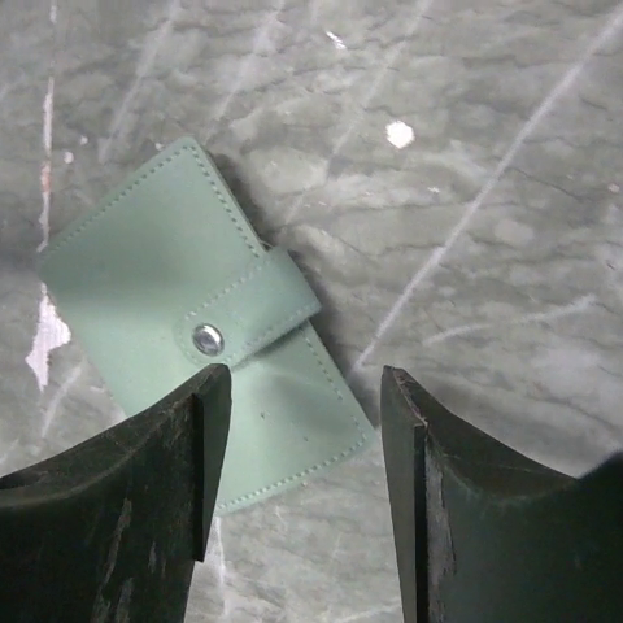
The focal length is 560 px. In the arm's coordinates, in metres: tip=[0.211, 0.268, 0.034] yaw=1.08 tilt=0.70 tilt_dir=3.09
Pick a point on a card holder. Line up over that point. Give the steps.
Card holder: at (195, 325)
Going straight down, the gripper lands at: (327, 359)
Error right in the image ~ -0.040 m
Error up in the image ~ 0.009 m
Image right, in the arm's axes = (cos(yaw), sin(yaw)) = (cos(1.08), sin(1.08)) = (0.471, 0.882)
Image up, in the arm's axes = (-sin(yaw), cos(yaw)) = (-0.882, 0.471)
Move = error right * image right + error up * image up = -0.040 * (0.471, 0.882) + 0.009 * (-0.882, 0.471) = (-0.027, -0.031) m
New position = tip + move = (0.211, 0.268) + (-0.027, -0.031) = (0.184, 0.237) m
Length of the move = sqrt((-0.027)**2 + (-0.031)**2) = 0.041 m
Lined up before the move (within 0.02 m)? 0.041 >= 0.02, so no
